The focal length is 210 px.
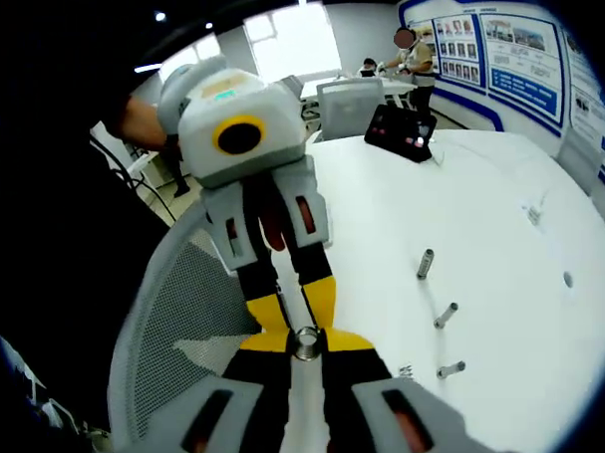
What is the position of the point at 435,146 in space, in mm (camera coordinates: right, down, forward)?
(415, -254, 531)

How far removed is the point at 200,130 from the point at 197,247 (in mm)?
245

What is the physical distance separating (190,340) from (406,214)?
41.6cm

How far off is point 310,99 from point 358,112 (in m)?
0.71

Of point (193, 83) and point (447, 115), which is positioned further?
point (447, 115)

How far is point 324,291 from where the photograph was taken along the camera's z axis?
0.12 meters

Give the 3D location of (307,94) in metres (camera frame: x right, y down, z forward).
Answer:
(0.043, -1.332, 1.808)

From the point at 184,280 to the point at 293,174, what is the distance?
227mm

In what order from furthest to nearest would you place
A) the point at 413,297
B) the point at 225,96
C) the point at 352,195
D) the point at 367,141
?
the point at 367,141
the point at 352,195
the point at 413,297
the point at 225,96

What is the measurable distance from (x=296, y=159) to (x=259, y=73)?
4633 millimetres

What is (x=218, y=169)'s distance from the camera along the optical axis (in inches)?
4.51

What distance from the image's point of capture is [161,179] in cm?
300.9

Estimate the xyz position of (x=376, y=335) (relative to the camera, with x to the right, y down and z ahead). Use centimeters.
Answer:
(9.3, 13.8, 23.0)

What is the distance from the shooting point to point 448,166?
0.44m

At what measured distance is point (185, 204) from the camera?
94.63 inches

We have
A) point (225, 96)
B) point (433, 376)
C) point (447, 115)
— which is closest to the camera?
point (225, 96)

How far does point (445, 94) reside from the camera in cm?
227.6

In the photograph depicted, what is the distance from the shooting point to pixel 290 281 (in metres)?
0.32

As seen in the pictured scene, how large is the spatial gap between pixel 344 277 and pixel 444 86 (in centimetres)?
371.0

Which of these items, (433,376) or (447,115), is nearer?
(433,376)

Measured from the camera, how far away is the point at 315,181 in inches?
5.39

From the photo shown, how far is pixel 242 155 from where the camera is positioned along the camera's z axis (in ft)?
0.36
